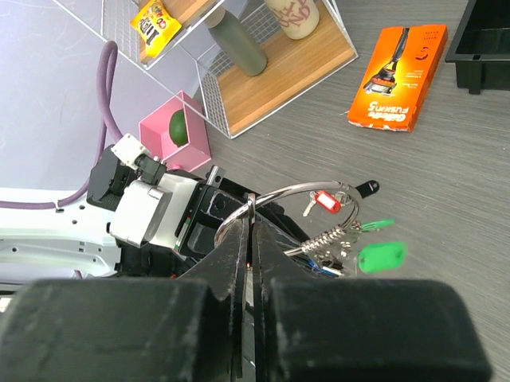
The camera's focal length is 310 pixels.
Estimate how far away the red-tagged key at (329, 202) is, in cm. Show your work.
Physical size ≈ 4.6 cm
Opposite edges: (317, 193), (339, 210)
Size in pixels = √((339 − 317)² + (210 − 193)²) = 28 px
Distance = focal length × physical size ÷ size in pixels = 310 × 4.6 ÷ 28 = 50.9 cm
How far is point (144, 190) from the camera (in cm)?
22.0
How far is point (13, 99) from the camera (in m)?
0.600
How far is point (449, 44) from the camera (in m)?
0.483
